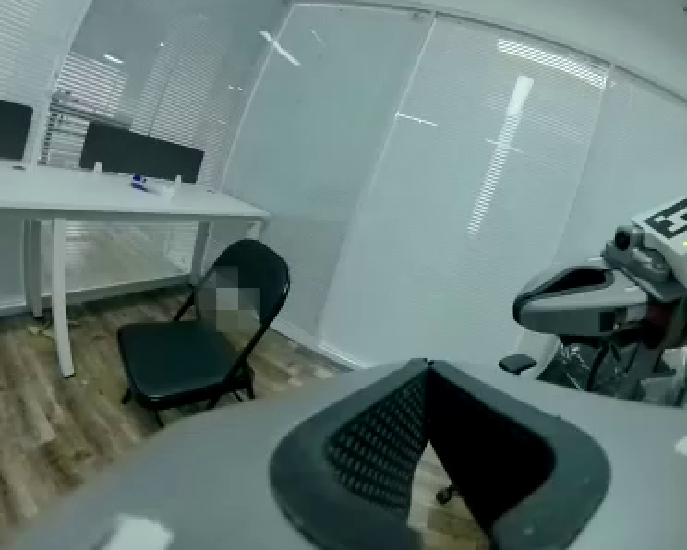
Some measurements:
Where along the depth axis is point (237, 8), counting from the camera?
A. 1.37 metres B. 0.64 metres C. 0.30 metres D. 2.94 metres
A
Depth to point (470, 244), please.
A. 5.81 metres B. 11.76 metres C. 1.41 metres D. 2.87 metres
C
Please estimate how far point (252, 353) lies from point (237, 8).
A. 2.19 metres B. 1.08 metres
A
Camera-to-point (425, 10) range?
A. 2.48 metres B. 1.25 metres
B
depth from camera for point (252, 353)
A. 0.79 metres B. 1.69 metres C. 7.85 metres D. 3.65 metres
B
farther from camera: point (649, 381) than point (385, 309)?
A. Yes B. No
B
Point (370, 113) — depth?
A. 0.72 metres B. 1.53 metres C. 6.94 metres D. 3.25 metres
B
